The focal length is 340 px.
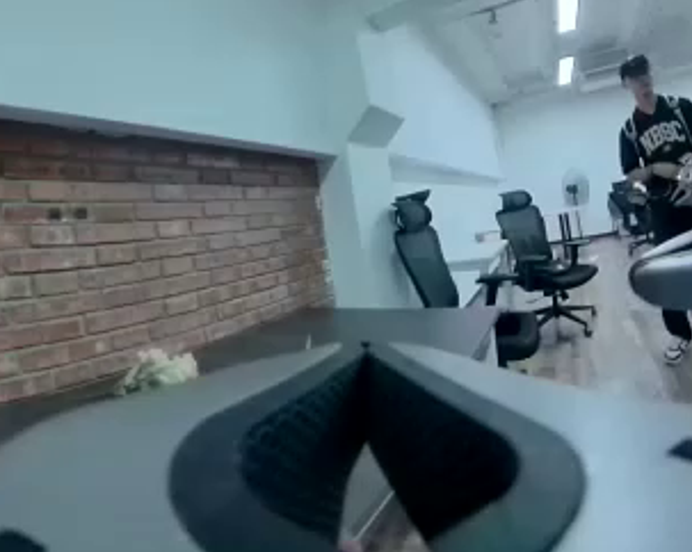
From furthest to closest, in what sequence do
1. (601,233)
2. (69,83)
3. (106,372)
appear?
(601,233), (106,372), (69,83)

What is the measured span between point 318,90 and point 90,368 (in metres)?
1.379

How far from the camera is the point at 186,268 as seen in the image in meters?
1.063

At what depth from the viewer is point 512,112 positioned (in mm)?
4597

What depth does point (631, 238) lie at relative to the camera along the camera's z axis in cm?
405.5

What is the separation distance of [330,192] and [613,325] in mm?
2359

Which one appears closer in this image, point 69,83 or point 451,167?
point 69,83

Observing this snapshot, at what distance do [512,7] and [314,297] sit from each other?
3516mm

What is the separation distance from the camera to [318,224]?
5.296 ft

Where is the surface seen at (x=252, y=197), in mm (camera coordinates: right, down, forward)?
(-365, -292, 1287)

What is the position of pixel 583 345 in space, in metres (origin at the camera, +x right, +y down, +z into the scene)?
(1.606, 0.562, 2.144)

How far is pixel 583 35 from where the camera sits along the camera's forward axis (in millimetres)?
3177

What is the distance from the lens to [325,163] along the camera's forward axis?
1.571m

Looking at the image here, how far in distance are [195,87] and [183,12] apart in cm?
27.1

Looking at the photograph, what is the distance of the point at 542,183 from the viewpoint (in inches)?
182.96

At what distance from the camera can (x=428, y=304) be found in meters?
1.596

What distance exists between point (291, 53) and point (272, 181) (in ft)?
1.878

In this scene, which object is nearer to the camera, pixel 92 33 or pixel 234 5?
pixel 92 33

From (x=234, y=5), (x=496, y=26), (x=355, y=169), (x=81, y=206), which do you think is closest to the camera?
(x=81, y=206)

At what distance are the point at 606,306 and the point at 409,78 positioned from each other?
258.3cm

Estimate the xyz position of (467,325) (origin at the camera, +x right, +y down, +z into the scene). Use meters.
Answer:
(0.340, 0.149, 0.973)

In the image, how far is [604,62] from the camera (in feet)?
12.032

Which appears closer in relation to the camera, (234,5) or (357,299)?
(234,5)
